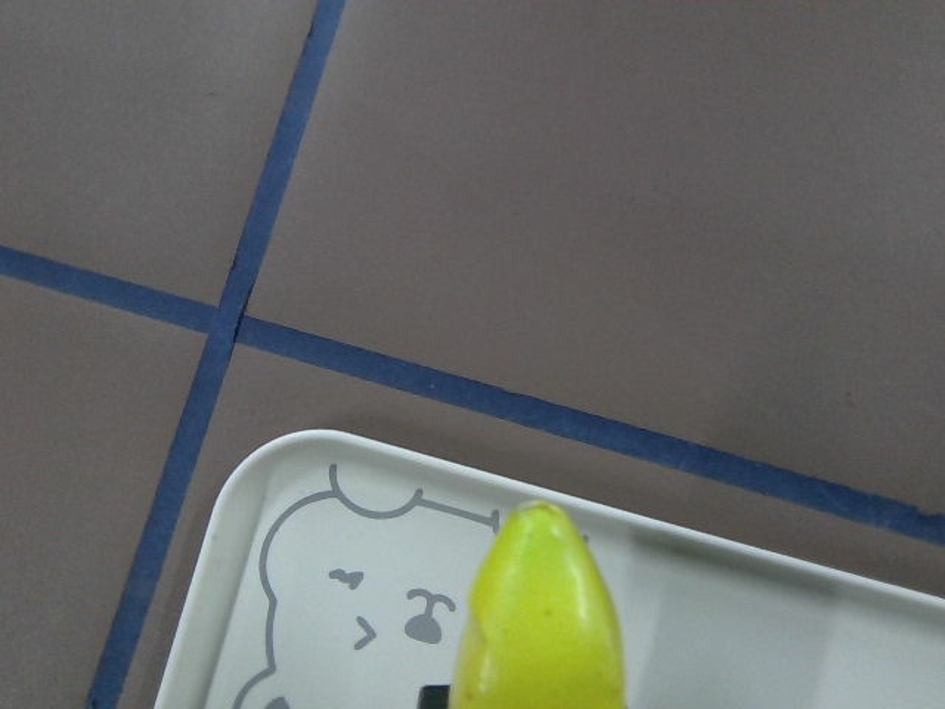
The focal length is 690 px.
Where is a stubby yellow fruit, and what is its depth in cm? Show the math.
Pixel: (539, 649)
Edges: (470, 605), (613, 605)
Span in the image = 613 - 470 = 143 px
Physical span: about 3.0 cm
Depth = focal length * physical span / span in the image = 690 * 3.0 / 143 = 14.5 cm
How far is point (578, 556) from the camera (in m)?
0.148
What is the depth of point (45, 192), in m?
0.246
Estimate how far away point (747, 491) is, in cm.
21.9
